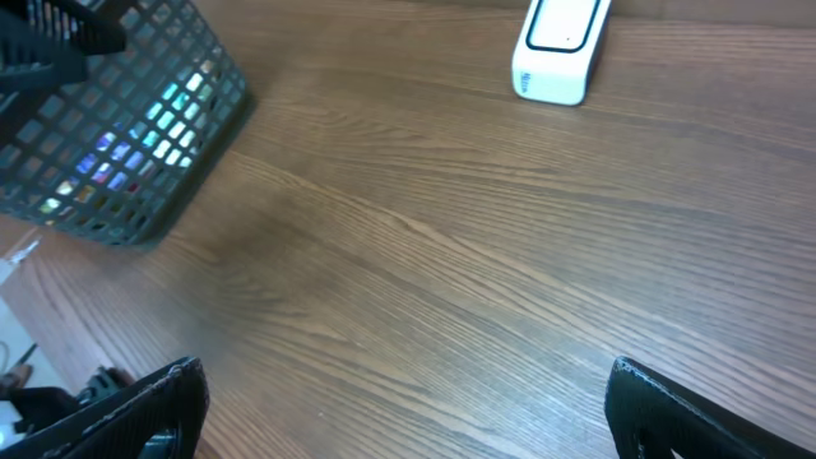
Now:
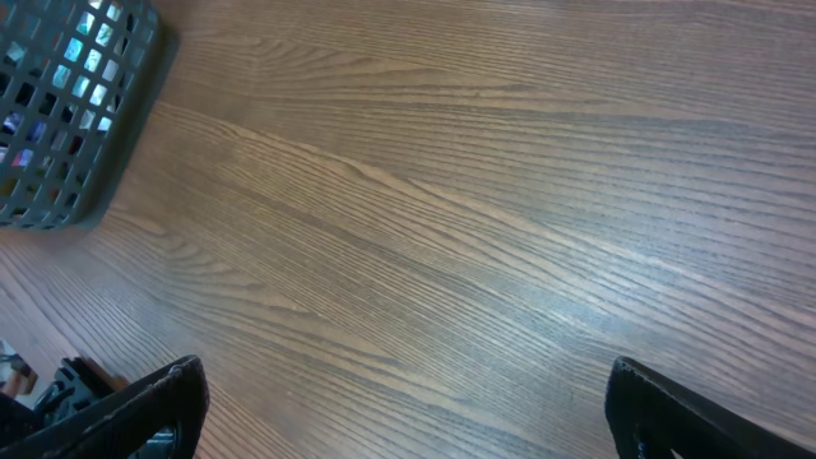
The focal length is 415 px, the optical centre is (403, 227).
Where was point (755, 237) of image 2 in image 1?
[740, 305]
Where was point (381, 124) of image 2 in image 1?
[429, 188]
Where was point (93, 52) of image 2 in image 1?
[193, 105]
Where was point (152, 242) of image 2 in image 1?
[205, 269]
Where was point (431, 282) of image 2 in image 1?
[464, 322]
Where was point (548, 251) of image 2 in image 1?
[568, 304]
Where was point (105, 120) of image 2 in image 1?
[186, 159]
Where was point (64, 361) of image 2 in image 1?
[99, 369]
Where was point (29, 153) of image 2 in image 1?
[122, 176]
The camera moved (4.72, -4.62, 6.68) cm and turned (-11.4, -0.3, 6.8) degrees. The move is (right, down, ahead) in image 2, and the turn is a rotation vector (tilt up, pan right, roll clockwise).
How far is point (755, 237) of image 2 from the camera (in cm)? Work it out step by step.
Match in image 1: (740, 305)
Lens distortion: small
With the camera's turn undone = (740, 305) rotated by (11.4, 0.3, -6.8) degrees = (743, 182)
Shift in y = 182 − 237 = -55 px
Pixels from centre = 182 − 227 = -45 px
Depth = (focal length × move down − pixels from centre × move ahead) / shift = (415 × (-4.62) − (-45) × 6.68) / (-55) = (-1917.3 − (-300.6)) / (-55) = -1616.7 / (-55) = 29.4 cm
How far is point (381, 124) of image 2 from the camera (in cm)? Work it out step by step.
Match in image 1: (429, 188)
Lens distortion: small
With the camera's turn undone = (429, 188) rotated by (11.4, 0.3, -6.8) degrees = (422, 99)
Shift in x = 422 − 381 = 41 px
Pixels from centre = 422 − 403 = 19 px
Depth = (focal length × move right − pixels from centre × move ahead) / shift = (415 × 4.72 − 19 × 6.68) / 41 = (1958.8 − 126.92) / 41 = 1831.88 / 41 = 44.7 cm
